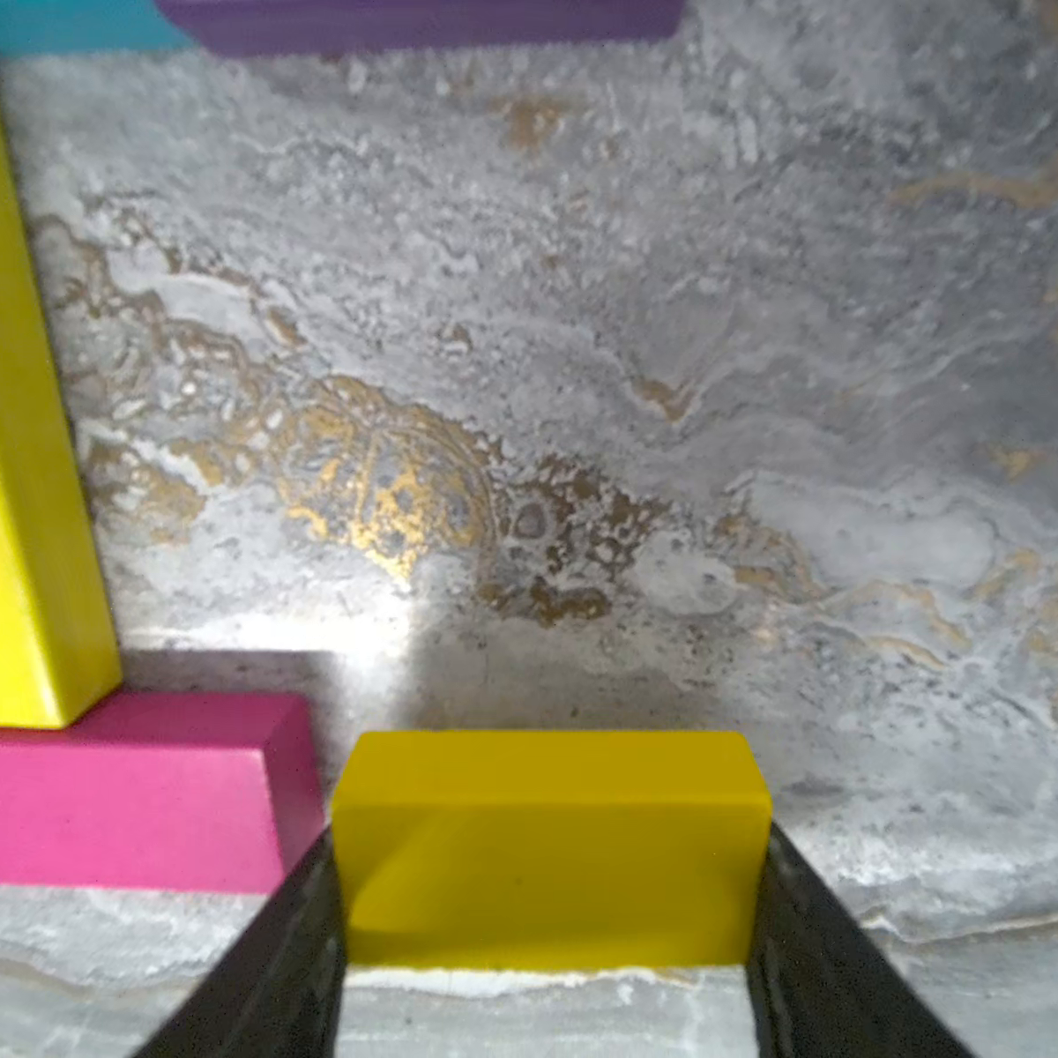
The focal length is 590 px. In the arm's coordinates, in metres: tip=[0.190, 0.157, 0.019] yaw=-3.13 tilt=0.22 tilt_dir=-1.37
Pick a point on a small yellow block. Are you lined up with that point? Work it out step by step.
Small yellow block: at (549, 844)
Going straight down, the gripper lands at: (560, 856)
Gap right in the picture ≈ -0.002 m
Gap up in the picture ≈ 0.011 m
Picture right, in the arm's axes = (cos(yaw), sin(yaw)) = (cos(-3.13), sin(-3.13)) = (-1.000, -0.012)
Picture up, in the arm's axes = (-sin(yaw), cos(yaw)) = (0.012, -1.000)
Move = gap right × picture right + gap up × picture up = -0.002 × (-1.000, -0.012) + 0.011 × (0.012, -1.000) = (0.002, -0.011) m
Target = tip + move = (0.190, 0.157) + (0.002, -0.011) = (0.192, 0.146) m
Distance to move = √(0.002² + (-0.011)²) = 0.011 m
Lined up (within 0.02 m)? 0.011 < 0.02, so yes
